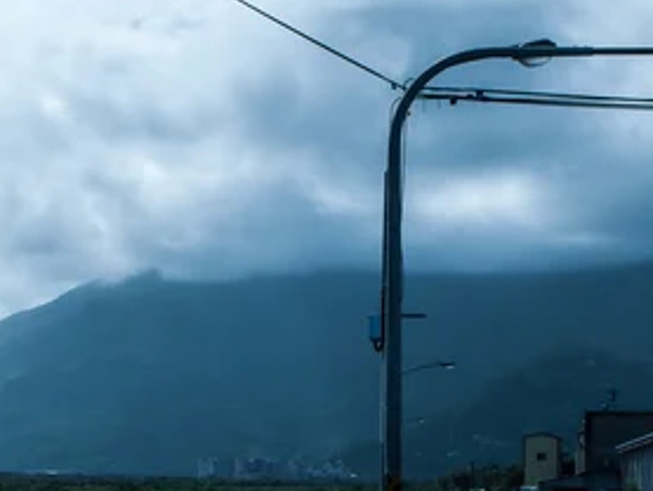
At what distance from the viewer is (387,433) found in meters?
17.2

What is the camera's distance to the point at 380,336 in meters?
19.9

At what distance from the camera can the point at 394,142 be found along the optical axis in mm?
16815

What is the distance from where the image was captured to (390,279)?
56.7ft
